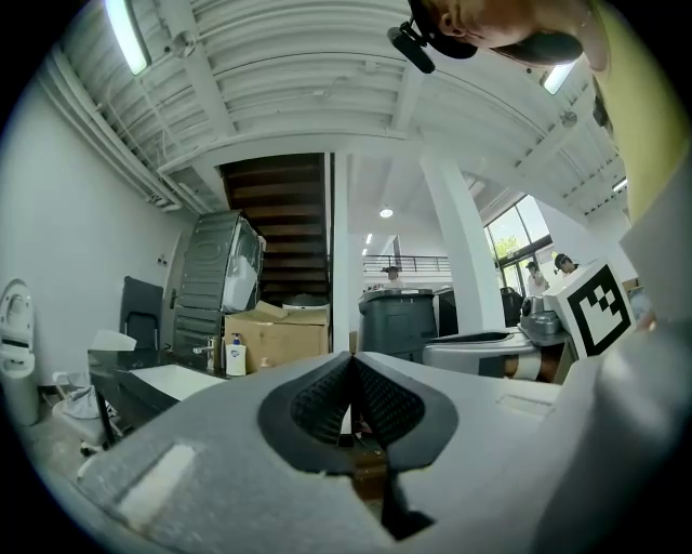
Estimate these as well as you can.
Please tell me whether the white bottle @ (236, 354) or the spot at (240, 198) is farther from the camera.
spot at (240, 198)
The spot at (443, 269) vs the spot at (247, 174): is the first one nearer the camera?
No
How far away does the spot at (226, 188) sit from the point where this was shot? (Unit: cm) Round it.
155
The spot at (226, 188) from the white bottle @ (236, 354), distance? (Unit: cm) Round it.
192
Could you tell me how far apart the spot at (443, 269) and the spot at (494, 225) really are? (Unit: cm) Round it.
300
